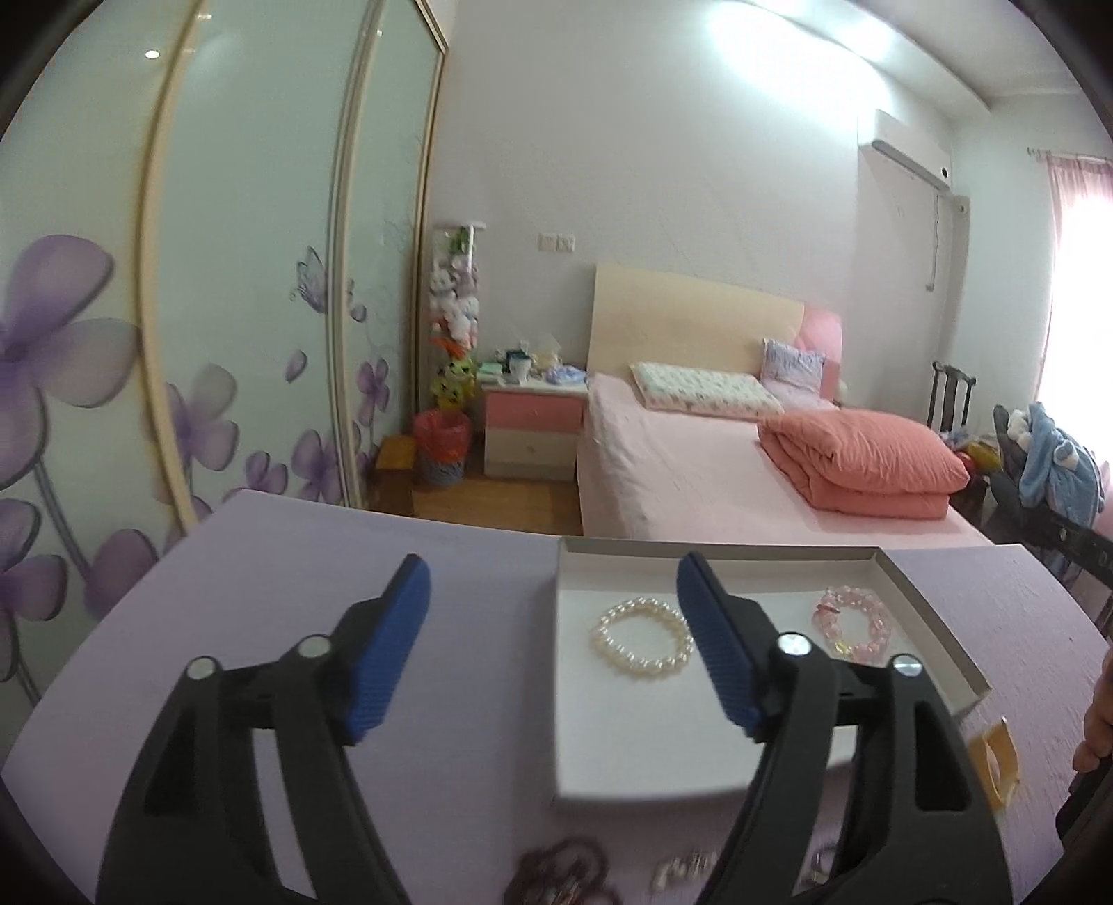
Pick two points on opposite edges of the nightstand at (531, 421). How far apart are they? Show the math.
Real size ≈ 46.6 cm
Edge pixels: (529, 478), (534, 378)
Size in the image = sqrt((534 - 529)^2 + (478 - 378)^2) = 100 px
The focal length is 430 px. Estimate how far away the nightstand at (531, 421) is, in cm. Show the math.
Depth = focal length * real size / size in the image = 430 * 46.6 / 100 = 200.4 cm
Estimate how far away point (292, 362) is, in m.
1.020
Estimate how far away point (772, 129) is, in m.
1.626
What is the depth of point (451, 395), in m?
1.991
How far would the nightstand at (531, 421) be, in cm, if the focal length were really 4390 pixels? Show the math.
Depth = focal length * real size / size in the image = 4390 * 46.6 / 100 = 2045.7 cm
